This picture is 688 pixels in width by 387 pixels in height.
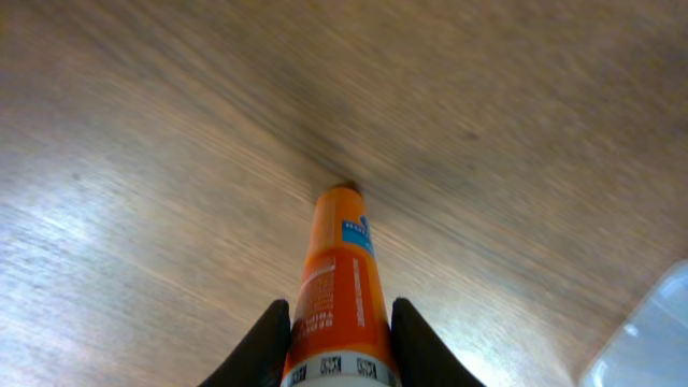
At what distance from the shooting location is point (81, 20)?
17.1cm

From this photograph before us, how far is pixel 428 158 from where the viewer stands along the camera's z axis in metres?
0.189

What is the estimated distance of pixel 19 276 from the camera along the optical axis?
208mm

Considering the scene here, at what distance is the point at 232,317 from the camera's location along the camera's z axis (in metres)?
0.215

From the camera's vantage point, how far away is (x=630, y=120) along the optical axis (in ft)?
0.601

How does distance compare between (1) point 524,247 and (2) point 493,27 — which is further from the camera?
(1) point 524,247

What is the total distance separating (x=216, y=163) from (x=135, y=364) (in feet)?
0.485

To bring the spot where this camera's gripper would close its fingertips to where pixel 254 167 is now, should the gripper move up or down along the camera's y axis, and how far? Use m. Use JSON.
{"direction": "up", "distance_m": 0.048}

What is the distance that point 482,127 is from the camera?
184 millimetres

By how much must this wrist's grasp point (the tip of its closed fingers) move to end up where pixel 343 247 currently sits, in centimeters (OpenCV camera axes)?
(0.1, -1.6, 2.0)

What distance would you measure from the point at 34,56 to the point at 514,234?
0.893 feet

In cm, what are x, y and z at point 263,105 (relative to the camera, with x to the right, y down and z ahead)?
(-4.2, -4.6, 18.1)

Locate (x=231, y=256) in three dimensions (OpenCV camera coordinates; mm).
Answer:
(-66, 36, 204)

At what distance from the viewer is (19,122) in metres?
0.184

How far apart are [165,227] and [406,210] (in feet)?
0.453

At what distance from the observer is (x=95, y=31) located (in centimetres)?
17.2

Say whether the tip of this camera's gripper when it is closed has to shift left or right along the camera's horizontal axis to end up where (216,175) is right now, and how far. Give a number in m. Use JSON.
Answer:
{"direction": "left", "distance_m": 0.069}

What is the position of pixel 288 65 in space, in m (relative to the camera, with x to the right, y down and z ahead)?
(-0.028, -0.065, 0.176)

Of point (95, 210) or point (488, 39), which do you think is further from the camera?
point (95, 210)

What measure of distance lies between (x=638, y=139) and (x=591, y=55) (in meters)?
0.053

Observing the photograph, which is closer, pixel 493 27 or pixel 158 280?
pixel 493 27

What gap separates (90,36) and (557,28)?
0.233 metres

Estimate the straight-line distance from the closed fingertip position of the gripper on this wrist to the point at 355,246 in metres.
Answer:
0.028

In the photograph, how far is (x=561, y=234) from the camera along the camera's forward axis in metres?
0.200

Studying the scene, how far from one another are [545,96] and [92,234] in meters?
0.262
